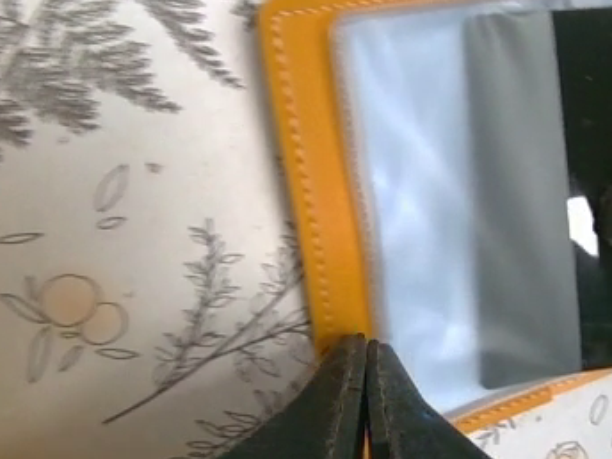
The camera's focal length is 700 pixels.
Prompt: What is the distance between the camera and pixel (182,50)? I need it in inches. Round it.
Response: roughly 5 inches

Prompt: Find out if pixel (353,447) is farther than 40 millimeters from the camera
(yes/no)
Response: yes

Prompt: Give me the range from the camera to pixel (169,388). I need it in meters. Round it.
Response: roughly 0.14 meters

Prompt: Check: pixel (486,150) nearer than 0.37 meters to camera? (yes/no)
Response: yes

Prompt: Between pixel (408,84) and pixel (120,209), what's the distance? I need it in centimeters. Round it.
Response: roughly 6 centimeters

